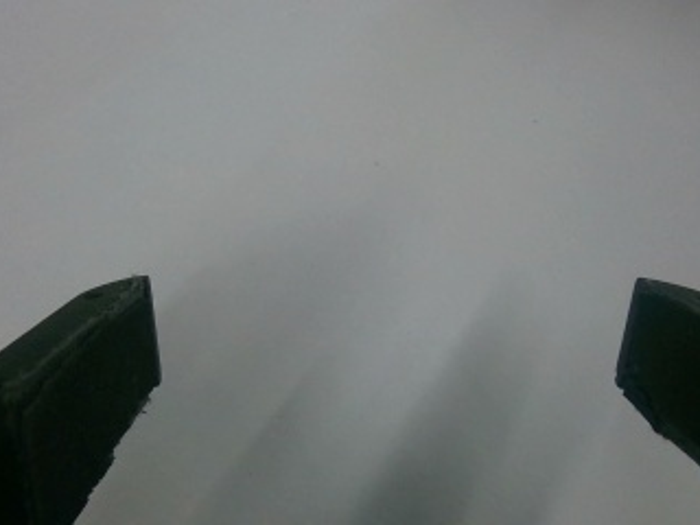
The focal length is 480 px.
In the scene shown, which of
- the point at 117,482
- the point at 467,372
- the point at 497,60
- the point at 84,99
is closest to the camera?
the point at 117,482

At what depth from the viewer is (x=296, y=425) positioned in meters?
0.14

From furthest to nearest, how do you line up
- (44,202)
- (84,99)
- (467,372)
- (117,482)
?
(84,99) → (44,202) → (467,372) → (117,482)

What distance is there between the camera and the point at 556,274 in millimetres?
165

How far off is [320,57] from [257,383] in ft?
0.50

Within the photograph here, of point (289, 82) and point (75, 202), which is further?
point (289, 82)

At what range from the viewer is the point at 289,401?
13.8 centimetres

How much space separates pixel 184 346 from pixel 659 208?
0.18 m

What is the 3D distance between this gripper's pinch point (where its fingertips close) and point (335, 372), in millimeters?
41

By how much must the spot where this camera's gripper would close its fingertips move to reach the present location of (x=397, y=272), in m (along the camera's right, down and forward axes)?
(0.007, -0.004, 0.049)

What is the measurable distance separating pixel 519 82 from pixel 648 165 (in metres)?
0.07

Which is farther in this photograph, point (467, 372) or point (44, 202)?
point (44, 202)

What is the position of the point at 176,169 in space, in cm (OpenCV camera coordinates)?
(-6.6, -3.5, 18.0)

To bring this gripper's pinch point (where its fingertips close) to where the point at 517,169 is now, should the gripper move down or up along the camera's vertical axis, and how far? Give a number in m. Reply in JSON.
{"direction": "up", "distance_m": 0.045}

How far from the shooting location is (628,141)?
0.20 metres

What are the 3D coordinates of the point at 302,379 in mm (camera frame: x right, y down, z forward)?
(-14, 35, 141)

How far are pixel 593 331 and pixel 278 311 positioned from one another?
102 mm

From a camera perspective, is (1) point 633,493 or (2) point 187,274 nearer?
(1) point 633,493

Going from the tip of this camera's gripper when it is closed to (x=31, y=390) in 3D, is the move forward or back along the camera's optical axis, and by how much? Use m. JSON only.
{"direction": "back", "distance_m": 0.057}

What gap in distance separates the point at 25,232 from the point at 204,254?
0.06 meters

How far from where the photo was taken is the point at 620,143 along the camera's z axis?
0.657ft

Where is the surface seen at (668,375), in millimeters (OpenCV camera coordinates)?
(54, 19, 81)

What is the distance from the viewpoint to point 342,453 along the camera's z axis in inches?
5.17

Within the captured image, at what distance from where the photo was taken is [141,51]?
215 millimetres

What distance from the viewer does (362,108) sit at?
203 mm

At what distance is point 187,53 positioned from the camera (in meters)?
0.22
